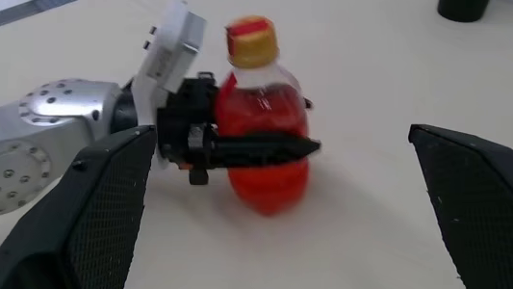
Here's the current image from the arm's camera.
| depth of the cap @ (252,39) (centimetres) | 21.6 |
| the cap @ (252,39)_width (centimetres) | 2.9 |
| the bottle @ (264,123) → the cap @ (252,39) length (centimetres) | 5.6 |
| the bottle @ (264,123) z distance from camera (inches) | 9.4 |
